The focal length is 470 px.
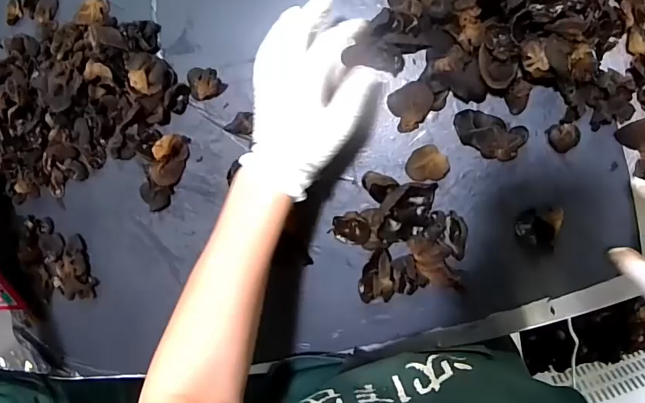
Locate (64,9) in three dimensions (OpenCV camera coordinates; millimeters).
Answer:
(-329, -227, 489)

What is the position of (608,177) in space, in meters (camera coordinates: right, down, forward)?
(0.272, -0.017, 0.391)

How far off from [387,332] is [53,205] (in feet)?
1.377

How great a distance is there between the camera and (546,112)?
39.5 centimetres

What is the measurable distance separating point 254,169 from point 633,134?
0.346 m

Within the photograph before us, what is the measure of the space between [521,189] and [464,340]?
0.162 m

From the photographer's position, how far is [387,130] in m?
0.421

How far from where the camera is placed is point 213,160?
0.466 m

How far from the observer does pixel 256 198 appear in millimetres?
351

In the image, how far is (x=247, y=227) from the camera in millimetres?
345

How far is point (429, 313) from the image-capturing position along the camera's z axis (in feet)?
1.461

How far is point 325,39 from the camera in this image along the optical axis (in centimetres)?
35.1

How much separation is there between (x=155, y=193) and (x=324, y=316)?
212 millimetres

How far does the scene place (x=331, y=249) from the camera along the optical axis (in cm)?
45.2

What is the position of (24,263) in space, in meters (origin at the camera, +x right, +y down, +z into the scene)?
(-0.396, 0.094, 0.533)

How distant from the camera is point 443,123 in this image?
414mm

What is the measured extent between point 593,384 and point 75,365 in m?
0.907

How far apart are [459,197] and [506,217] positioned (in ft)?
0.160
